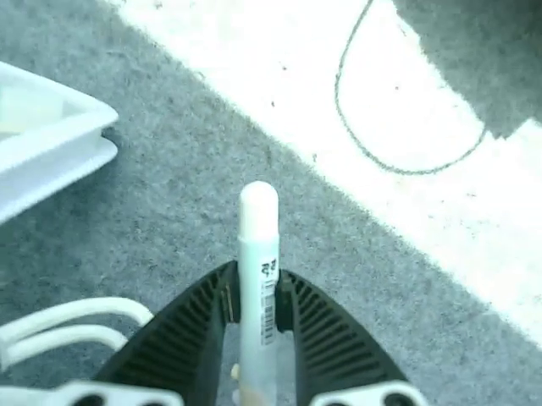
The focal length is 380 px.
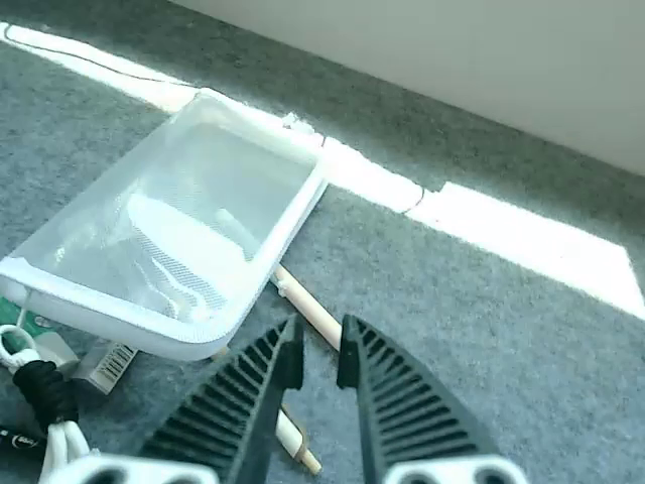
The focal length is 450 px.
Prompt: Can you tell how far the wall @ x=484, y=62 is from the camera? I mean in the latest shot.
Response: It's roughly 0.439 meters from the lens.

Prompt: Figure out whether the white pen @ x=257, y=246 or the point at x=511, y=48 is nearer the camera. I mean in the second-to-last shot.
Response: It looks like the white pen @ x=257, y=246 is nearer.

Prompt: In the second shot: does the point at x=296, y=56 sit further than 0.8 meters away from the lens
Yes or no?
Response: no

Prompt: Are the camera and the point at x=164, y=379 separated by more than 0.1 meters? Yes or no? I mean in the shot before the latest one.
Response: no

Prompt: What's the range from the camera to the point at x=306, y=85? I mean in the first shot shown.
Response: About 0.206 meters.

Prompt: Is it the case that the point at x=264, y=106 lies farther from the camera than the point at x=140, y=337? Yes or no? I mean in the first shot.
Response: yes

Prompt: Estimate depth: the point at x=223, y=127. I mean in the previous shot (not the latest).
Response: Depth: 0.203 meters.

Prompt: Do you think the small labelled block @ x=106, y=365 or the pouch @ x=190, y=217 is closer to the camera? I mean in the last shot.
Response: Closer: the small labelled block

